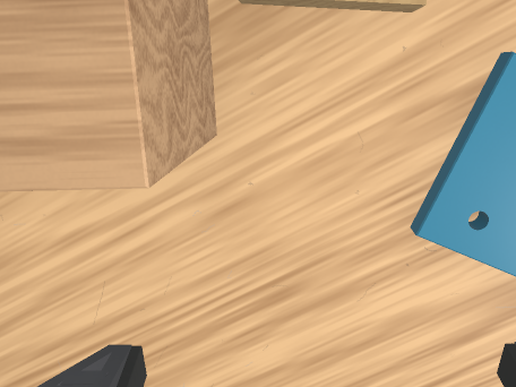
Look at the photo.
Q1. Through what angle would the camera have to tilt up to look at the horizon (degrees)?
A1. 75

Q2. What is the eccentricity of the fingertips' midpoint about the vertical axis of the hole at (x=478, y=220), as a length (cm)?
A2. 6

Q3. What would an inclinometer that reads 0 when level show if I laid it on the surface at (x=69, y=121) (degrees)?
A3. 0

